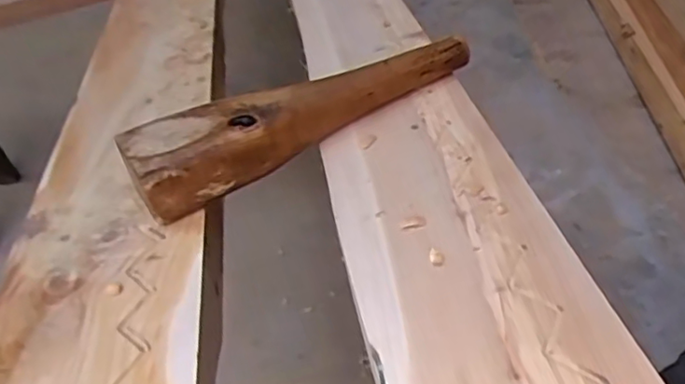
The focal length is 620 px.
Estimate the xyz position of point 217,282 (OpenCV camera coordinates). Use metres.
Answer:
(-0.086, 0.063, 0.427)

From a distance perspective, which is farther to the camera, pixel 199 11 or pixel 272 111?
pixel 199 11

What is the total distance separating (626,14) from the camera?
1.711m

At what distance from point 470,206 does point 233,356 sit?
0.731 metres

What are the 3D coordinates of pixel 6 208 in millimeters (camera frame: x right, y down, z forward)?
(-791, 39, 1456)

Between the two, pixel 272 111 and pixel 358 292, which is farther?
pixel 272 111

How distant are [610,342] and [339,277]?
83.5cm

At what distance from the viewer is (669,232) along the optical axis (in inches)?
46.12

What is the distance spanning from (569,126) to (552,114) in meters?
0.061

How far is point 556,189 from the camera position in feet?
4.238

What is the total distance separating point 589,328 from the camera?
1.044 feet

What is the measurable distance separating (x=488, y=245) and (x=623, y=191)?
1.017 metres

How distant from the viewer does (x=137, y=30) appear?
2.114 feet

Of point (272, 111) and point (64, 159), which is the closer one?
point (272, 111)

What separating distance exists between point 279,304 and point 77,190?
683mm

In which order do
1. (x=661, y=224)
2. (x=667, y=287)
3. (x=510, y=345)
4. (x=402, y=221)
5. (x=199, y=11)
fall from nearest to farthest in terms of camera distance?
(x=510, y=345) < (x=402, y=221) < (x=199, y=11) < (x=667, y=287) < (x=661, y=224)

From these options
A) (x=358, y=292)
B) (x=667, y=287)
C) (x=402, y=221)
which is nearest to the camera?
(x=358, y=292)

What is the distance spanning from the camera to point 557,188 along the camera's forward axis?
129.3 cm

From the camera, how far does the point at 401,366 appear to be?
31.2cm

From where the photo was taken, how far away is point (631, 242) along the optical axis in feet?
3.799

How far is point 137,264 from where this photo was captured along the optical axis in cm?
38.6

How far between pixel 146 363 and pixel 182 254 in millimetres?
76

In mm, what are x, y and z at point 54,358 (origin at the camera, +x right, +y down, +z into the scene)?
(-158, 91, 339)
